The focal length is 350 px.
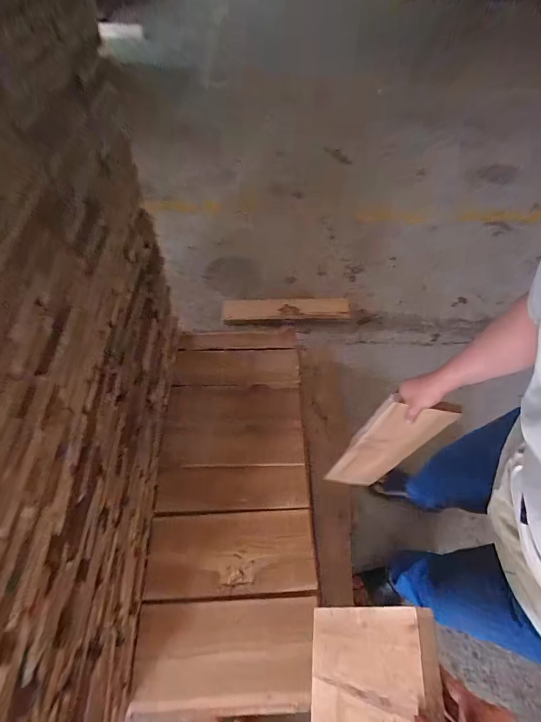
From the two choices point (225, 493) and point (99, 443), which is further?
point (225, 493)

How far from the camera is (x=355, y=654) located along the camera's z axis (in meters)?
0.620

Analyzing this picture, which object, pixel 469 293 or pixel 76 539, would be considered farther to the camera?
pixel 469 293

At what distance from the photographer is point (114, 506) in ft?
2.509

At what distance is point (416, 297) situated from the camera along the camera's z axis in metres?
1.892

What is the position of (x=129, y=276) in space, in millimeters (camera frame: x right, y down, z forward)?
(-369, -221, 905)

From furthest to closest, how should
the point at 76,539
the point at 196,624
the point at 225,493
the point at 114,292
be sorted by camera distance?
the point at 225,493, the point at 196,624, the point at 114,292, the point at 76,539

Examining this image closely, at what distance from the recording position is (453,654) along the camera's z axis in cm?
105.2

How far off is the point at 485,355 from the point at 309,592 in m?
0.793

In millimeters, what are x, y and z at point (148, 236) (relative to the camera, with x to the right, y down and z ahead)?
(-345, -353, 981)

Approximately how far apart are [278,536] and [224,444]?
33.1 centimetres

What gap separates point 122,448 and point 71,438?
239mm

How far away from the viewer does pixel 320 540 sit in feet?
3.991

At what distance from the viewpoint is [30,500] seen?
1.631 ft

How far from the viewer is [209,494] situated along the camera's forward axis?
1114 mm

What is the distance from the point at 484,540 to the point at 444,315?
112.9 centimetres

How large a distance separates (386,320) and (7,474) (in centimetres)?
173.1

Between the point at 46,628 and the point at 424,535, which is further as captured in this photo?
the point at 424,535

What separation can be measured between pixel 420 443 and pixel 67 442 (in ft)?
2.457

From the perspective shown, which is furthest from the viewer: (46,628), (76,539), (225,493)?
(225,493)

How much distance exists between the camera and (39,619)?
1.724ft

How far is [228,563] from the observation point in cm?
101.1

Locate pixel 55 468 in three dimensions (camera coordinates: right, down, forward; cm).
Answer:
(-35.0, 17.5, 56.5)
